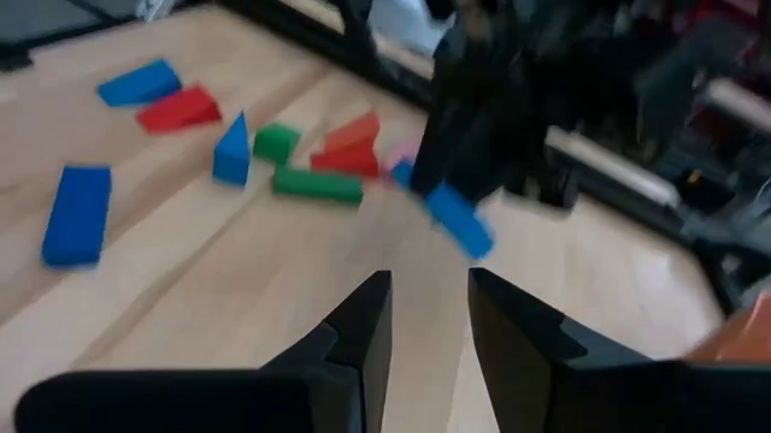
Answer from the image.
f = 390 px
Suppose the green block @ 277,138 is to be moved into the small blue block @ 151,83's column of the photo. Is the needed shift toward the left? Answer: Yes.
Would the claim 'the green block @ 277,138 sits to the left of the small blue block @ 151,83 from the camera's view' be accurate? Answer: No.
